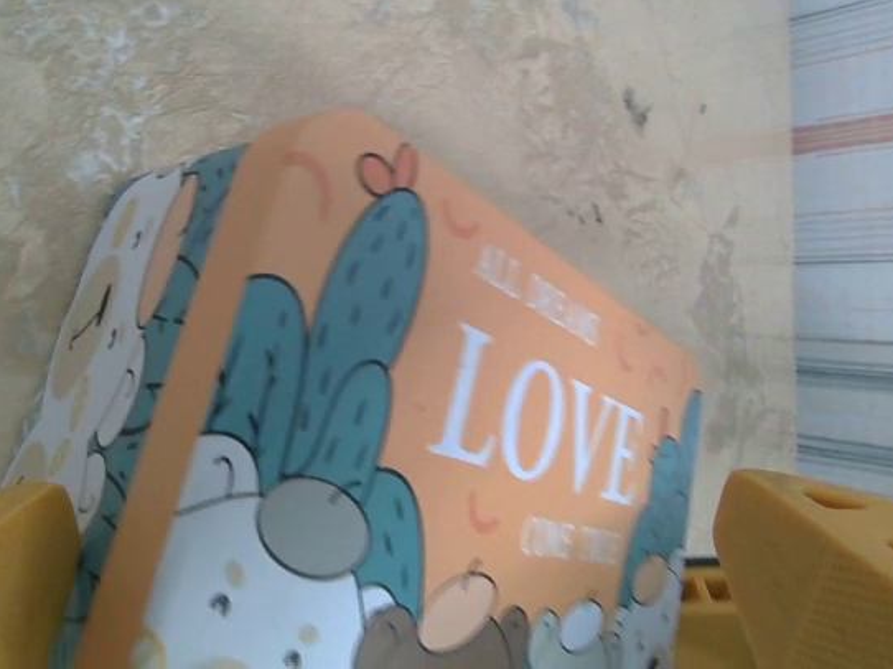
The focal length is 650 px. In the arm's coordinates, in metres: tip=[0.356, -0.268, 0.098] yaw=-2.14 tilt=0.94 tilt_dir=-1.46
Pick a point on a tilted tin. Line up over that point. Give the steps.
Tilted tin: pixel (523, 422)
Spot straight below the gripper: (345, 498)
Offset right in the image ≈ 0.049 m
Offset up in the image ≈ 0.007 m
Image right, in the arm's axes = (cos(yaw), sin(yaw)) = (cos(-2.14), sin(-2.14)) = (-0.539, -0.842)
Image up, in the arm's axes = (-sin(yaw), cos(yaw)) = (0.842, -0.539)
Move = offset right * image right + offset up * image up = 0.049 * (-0.539, -0.842) + 0.007 * (0.842, -0.539) = (-0.021, -0.045) m
New position = tip + move = (0.356, -0.268) + (-0.021, -0.045) = (0.335, -0.313) m
Distance to move = sqrt((-0.021)^2 + (-0.045)^2) = 0.050 m
Lined up to begin with (within 0.02 m)? 0.050 >= 0.02, so no
